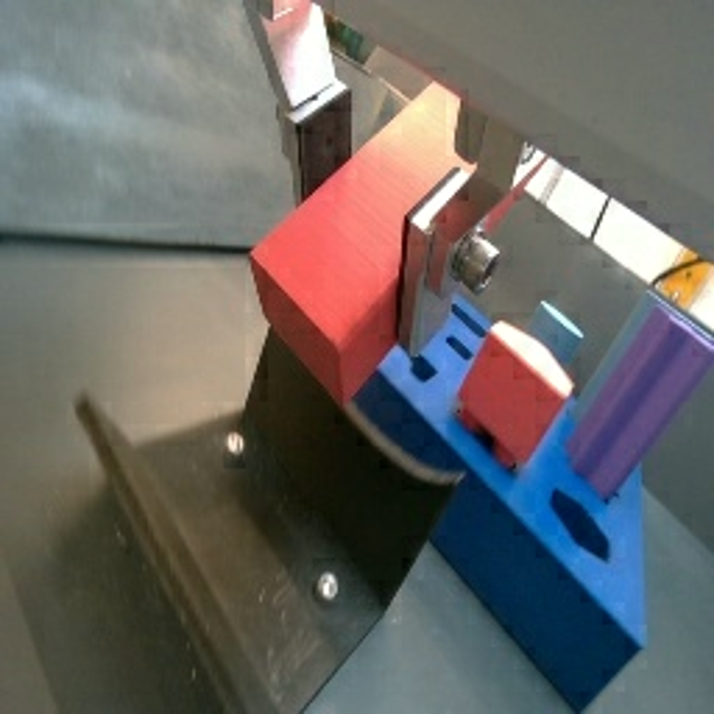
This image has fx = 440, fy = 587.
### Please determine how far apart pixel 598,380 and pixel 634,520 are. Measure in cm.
Best guess: 9.5 centimeters.

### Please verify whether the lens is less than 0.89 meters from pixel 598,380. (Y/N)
Y

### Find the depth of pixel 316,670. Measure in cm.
Around 17.9 centimeters.

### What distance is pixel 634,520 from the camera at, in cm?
Roughly 30.9 centimeters from the viewpoint.

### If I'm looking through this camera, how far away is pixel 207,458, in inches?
Depth: 8.9 inches.

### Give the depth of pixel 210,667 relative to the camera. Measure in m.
It's about 0.133 meters away.

